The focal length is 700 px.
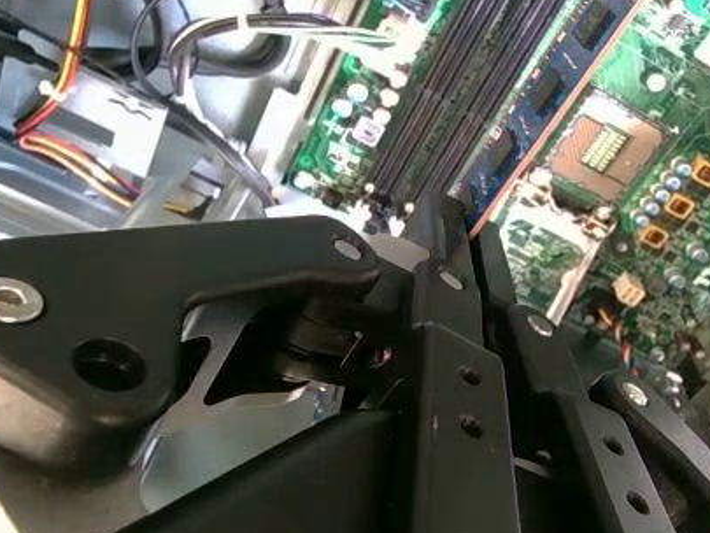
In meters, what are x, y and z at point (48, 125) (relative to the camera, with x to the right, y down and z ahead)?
(-0.118, -0.054, 0.278)

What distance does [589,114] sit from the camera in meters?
0.289

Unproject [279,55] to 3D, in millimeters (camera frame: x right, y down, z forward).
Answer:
(-32, -91, 301)

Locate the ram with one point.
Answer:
[567,71]

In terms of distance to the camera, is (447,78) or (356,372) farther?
(447,78)

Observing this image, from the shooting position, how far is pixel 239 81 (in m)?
0.319

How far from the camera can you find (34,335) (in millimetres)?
71

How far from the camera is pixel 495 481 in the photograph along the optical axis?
7.4 centimetres

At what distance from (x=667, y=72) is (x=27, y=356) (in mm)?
278

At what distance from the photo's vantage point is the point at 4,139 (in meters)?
0.289

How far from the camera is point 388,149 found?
0.305 meters

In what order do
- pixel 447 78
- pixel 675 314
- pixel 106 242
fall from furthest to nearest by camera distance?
pixel 675 314 → pixel 447 78 → pixel 106 242

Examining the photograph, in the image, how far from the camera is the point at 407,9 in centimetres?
25.7

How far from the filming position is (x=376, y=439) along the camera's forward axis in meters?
0.083

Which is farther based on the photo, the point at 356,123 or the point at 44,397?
the point at 356,123

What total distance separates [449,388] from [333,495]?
21 mm

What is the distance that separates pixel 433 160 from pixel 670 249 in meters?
0.124

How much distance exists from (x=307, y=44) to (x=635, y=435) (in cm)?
24.6
